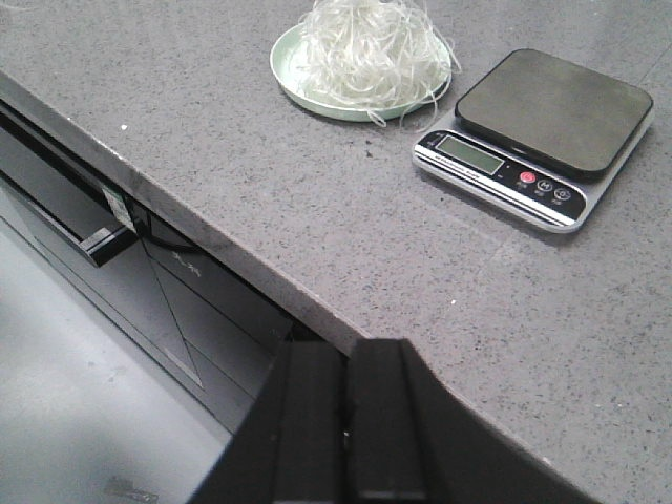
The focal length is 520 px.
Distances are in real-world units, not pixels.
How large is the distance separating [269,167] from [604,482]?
329 mm

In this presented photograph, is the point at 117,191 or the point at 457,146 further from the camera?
the point at 117,191

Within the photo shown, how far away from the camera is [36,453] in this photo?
43.01 inches

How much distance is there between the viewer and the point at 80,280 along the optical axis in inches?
44.93

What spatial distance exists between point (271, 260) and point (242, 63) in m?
0.275

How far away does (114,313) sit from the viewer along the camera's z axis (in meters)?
1.120

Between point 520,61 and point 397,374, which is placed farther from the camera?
point 520,61

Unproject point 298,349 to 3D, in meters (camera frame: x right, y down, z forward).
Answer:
(-0.007, 0.022, 0.105)

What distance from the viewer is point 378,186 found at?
17.28 inches

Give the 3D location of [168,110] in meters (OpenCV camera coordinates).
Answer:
(-0.159, -0.125, 0.503)

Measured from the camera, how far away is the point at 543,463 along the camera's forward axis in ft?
0.973

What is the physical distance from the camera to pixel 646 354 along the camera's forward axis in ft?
1.115

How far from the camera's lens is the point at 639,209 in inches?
16.72

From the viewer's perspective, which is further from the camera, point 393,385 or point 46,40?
point 46,40

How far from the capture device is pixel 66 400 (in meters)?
1.167

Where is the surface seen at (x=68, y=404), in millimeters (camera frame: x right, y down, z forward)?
(-586, 367, 1159)

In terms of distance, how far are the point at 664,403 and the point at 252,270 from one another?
29.1cm

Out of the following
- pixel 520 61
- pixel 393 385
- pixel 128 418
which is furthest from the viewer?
pixel 128 418

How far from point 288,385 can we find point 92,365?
1282mm

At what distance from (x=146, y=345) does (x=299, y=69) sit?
31.57 inches

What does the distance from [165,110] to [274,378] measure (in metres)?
0.460

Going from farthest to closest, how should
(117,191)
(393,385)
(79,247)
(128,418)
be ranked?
1. (128,418)
2. (79,247)
3. (117,191)
4. (393,385)

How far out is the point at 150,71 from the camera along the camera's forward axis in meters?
0.546
